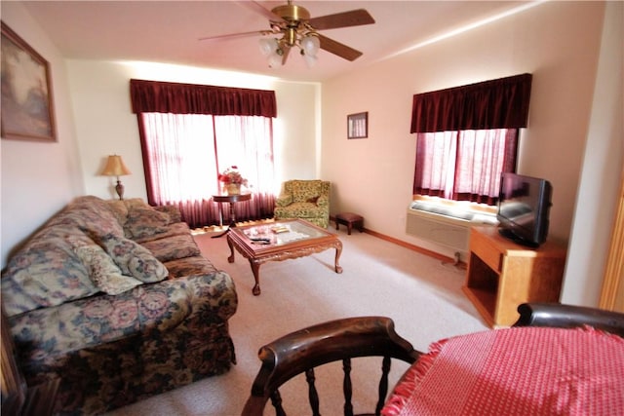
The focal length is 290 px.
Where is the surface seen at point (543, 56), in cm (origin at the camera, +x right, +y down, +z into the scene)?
(195, -127, 242)

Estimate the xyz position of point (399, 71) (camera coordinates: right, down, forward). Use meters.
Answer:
(1.14, -1.78, 3.73)

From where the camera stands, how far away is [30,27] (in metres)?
2.41

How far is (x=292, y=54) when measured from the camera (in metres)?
3.57

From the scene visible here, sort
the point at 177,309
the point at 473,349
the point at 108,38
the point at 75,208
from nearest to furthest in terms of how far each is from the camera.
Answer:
the point at 473,349
the point at 177,309
the point at 75,208
the point at 108,38

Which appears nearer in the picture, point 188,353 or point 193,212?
point 188,353

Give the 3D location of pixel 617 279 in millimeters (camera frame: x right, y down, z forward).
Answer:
(1804, 420, 1691)

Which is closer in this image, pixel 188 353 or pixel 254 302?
pixel 188 353

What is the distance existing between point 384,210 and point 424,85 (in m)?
1.75

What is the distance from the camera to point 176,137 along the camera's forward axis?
435cm

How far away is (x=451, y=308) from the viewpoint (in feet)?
7.97

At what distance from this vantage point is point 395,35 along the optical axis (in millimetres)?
3027

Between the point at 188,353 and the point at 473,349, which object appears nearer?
the point at 473,349

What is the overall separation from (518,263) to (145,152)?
15.1ft

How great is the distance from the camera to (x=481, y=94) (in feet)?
9.29

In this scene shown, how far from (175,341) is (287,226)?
1959 mm

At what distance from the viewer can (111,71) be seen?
3877mm

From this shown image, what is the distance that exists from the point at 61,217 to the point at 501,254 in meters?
3.22

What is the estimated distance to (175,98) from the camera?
4191 mm

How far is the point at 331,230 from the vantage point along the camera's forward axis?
4934 mm

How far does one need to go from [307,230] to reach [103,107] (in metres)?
3.30

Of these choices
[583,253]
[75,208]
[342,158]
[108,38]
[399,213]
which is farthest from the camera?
[342,158]

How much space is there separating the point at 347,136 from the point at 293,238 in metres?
2.51
